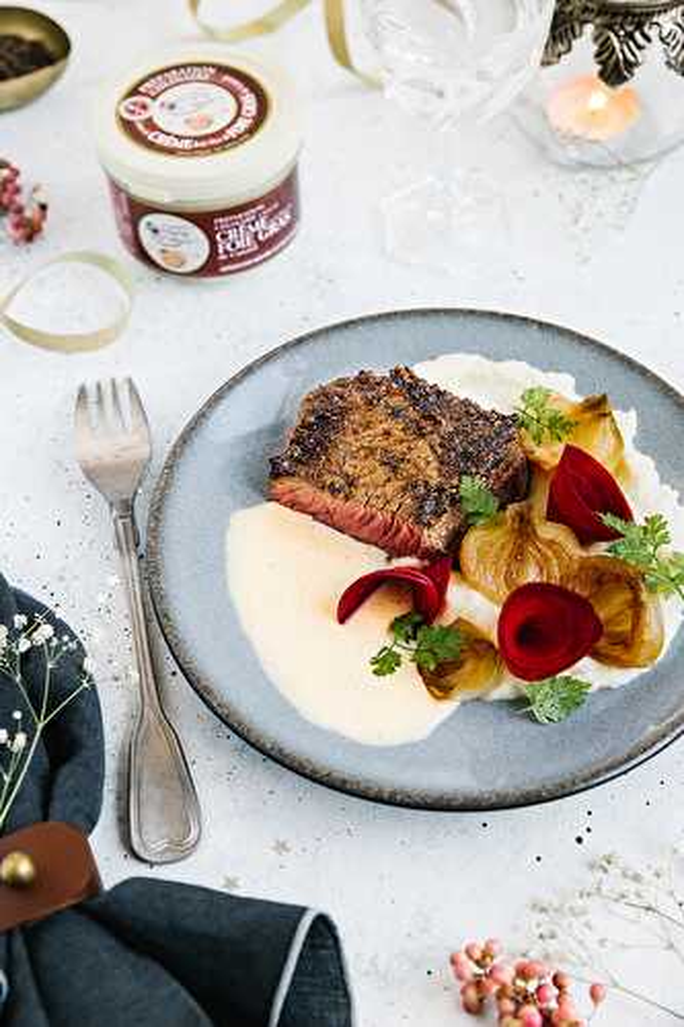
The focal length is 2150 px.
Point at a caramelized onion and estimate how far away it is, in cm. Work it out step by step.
Pixel: (516, 551)
Endpoints: (461, 563), (576, 539)
Span in pixels = sqrt((576 - 461)^2 + (563 - 539)^2) = 117 px
True span: about 4.3 cm
Depth = focal length * true span / span in pixels = 2150 * 4.3 / 117 = 79.0 cm
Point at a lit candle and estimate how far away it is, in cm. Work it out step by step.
Pixel: (592, 109)
Endpoints: (547, 107), (639, 109)
Span in pixels = sqrt((639 - 547)^2 + (109 - 107)^2) = 92 px
True span: about 4.3 cm
Depth = focal length * true span / span in pixels = 2150 * 4.3 / 92 = 100.5 cm
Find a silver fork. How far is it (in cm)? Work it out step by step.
Pixel: (155, 732)
Endpoints: (105, 383), (171, 859)
Span in pixels = sqrt((171 - 105)^2 + (859 - 383)^2) = 481 px
True span: about 17.5 cm
Depth = focal length * true span / span in pixels = 2150 * 17.5 / 481 = 78.2 cm
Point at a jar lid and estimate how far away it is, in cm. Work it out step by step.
Pixel: (198, 126)
Endpoints: (97, 134), (300, 122)
Span in pixels = sqrt((300 - 97)^2 + (134 - 122)^2) = 203 px
True span: about 8.6 cm
Depth = focal length * true span / span in pixels = 2150 * 8.6 / 203 = 91.1 cm
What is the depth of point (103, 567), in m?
0.847
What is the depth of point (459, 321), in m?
0.882
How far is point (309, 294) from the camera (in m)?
0.943
